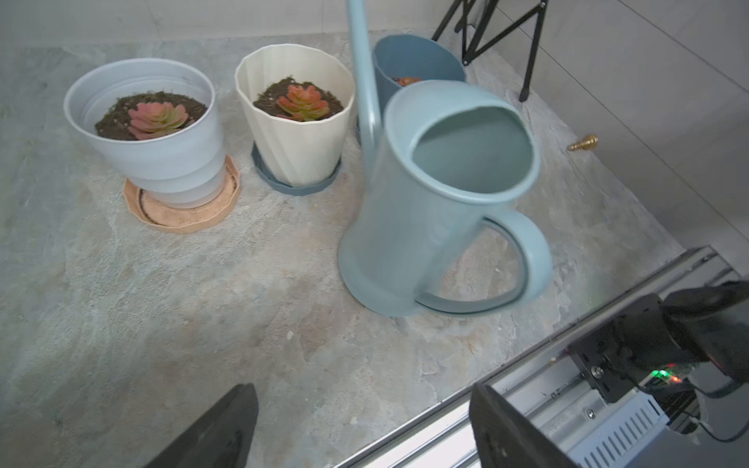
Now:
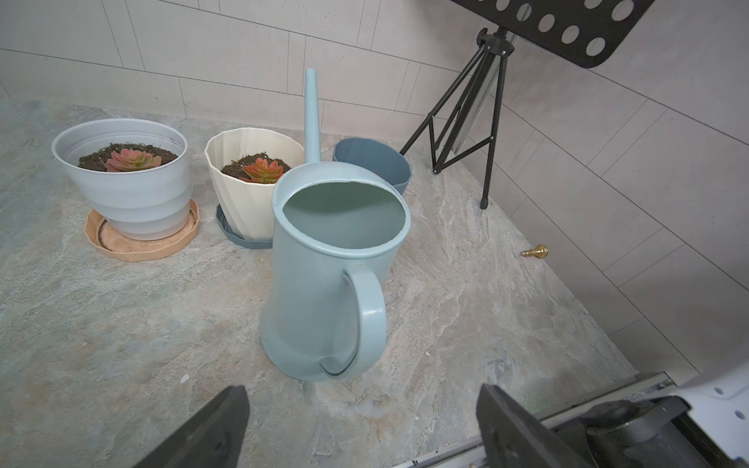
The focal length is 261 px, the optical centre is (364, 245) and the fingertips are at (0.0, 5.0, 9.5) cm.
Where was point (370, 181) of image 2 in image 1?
[496, 103]
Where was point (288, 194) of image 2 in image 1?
[411, 137]
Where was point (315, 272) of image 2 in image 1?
[445, 223]
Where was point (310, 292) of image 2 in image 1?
[431, 243]
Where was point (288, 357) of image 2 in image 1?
[383, 300]
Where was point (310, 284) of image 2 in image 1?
[436, 234]
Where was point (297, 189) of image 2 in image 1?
[421, 128]
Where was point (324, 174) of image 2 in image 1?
[442, 102]
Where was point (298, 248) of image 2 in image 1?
[429, 199]
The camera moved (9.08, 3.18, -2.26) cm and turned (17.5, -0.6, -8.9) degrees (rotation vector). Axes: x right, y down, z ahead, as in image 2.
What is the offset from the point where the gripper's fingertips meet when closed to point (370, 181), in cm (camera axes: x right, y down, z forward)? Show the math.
In image 1: (496, 103)
Lens distortion: small
With the camera's turn undone = (496, 103) rotated by (-17.5, 0.6, 8.9) degrees = (499, 213)
Parallax in x = 499 - 370 = 129 px
Pixels from centre = 499 - 364 = 135 px
Depth = (focal length · move right - pixels from centre · move ahead) / parallax = (261 · 9.08 - 135 · (-2.26)) / 129 = (2369.88 - (-305.1)) / 129 = 2674.98 / 129 = 20.7 cm
Right of the camera ≈ 0.5 cm
Down from the camera ≈ -4.8 cm
From the fingertips = (right, down, depth) - fingertips = (0.5, -4.8, 20.7) - (0.0, 5.0, 9.5) = (0.5, -9.8, 11.2) cm
Between the fingers? no
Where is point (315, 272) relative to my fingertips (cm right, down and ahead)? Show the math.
In image 1: (445, 223)
Lens distortion: small
With the camera's turn undone = (445, 223) rotated by (-17.5, 0.6, 8.9) degrees = (447, 317)
Parallax in x = 447 - 315 = 132 px
Pixels from centre = 447 - 364 = 83 px
Depth = (focal length · move right - pixels from centre · move ahead) / parallax = (261 · 9.08 - 83 · (-2.26)) / 132 = (2369.88 - (-187.58)) / 132 = 2557.46 / 132 = 19.4 cm
Right of the camera = (x - centre x) · depth / focal length = (315 - 364) · 19.4 / 261 = -3.6 cm
Down from the camera = (y - centre y) · depth / focal length = (272 - 245) · 19.4 / 261 = 2.0 cm
From the fingertips = (right, down, depth) - fingertips = (-3.6, 2.0, 19.4) - (0.0, 5.0, 9.5) = (-3.6, -3.0, 9.9) cm
Between the fingers? no
